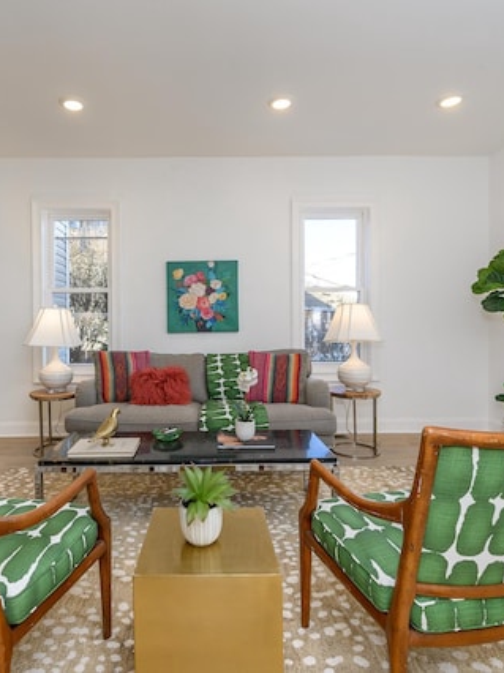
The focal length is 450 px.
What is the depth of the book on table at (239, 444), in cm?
252.7
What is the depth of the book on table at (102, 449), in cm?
242.4
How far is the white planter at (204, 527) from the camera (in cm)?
134.6
